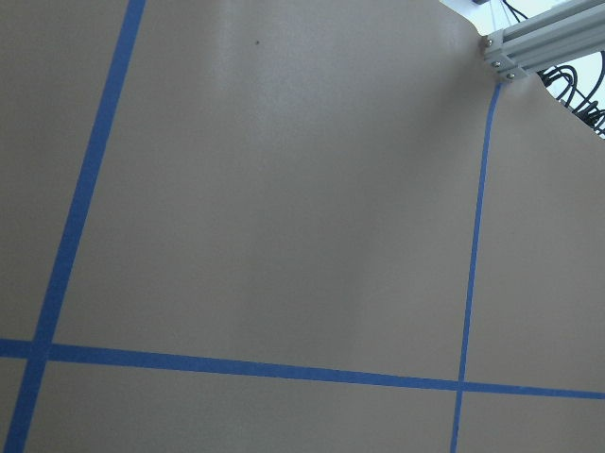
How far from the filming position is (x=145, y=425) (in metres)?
0.287

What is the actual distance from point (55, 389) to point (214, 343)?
0.101 m

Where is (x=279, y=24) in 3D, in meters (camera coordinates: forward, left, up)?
(0.357, 0.019, 0.167)

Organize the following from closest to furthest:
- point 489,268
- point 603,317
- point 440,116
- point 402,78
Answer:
point 402,78, point 440,116, point 489,268, point 603,317

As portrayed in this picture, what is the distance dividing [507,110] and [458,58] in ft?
0.343

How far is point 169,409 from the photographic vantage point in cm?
29.7

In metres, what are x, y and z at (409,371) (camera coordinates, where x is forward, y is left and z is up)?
(0.428, -0.105, -0.140)

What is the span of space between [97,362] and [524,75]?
1.776 feet

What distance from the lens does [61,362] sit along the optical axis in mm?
262

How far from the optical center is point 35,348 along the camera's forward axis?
25.4cm

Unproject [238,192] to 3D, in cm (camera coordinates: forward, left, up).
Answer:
(33.1, 4.8, 2.7)

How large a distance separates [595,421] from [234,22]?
73.2cm

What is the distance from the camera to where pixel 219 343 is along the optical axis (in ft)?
1.045

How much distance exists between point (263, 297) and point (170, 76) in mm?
174

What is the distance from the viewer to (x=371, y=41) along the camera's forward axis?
416 mm

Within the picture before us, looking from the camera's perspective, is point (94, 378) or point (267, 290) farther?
point (267, 290)

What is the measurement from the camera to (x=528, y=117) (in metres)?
0.570

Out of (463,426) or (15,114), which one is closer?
(15,114)

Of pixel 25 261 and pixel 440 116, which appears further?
pixel 440 116

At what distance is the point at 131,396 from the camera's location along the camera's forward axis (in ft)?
0.930

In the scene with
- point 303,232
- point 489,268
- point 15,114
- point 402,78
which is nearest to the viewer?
point 15,114

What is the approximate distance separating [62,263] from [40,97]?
100 mm

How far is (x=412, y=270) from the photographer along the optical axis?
43.6 cm
